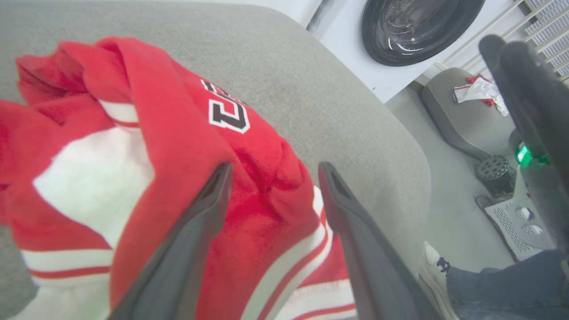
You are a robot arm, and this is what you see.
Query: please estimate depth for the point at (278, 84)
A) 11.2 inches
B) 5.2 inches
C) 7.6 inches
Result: A)
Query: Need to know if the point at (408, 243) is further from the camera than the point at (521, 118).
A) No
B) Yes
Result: B)
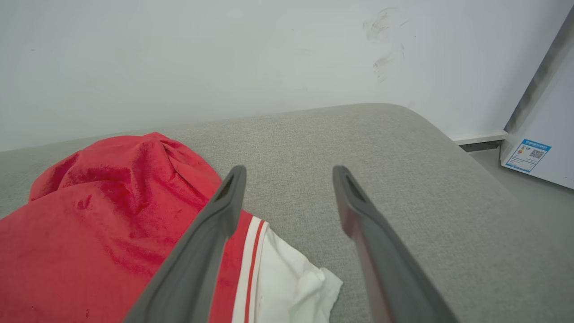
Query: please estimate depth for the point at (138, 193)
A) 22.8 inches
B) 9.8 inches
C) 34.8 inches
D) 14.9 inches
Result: B)
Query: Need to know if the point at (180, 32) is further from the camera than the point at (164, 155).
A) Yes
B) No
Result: A)
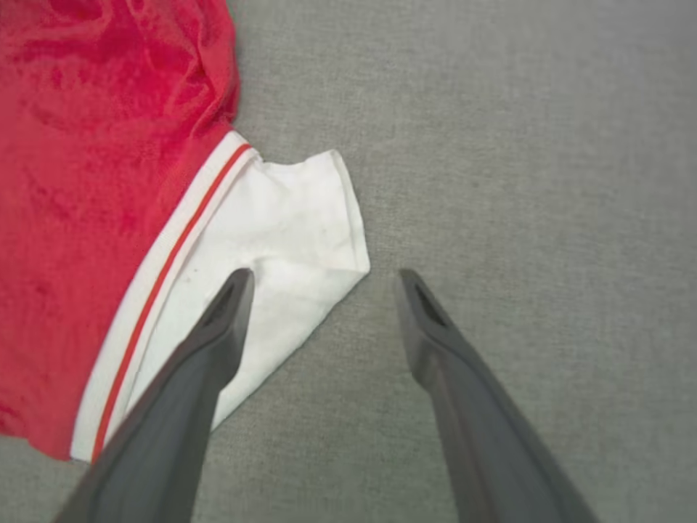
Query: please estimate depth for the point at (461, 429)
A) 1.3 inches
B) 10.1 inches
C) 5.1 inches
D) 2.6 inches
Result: D)
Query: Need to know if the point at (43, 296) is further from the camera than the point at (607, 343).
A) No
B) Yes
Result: A)
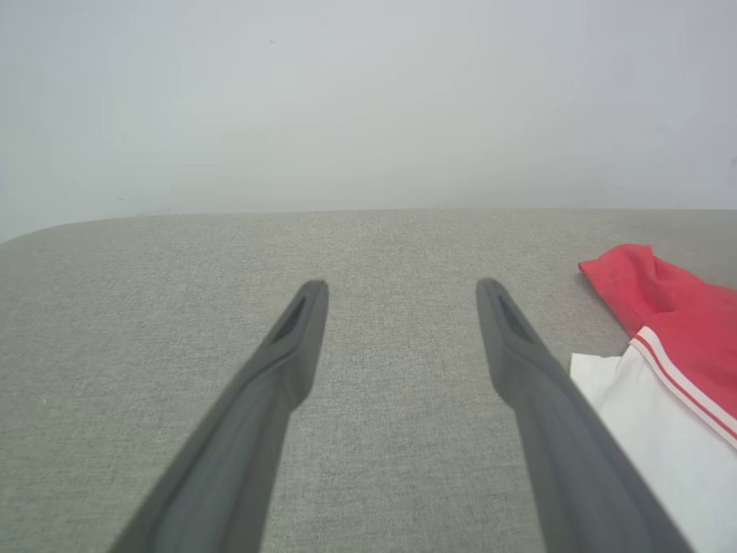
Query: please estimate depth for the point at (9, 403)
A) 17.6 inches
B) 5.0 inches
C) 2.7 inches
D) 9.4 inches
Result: D)
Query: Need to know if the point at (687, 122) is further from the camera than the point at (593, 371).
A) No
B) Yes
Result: B)
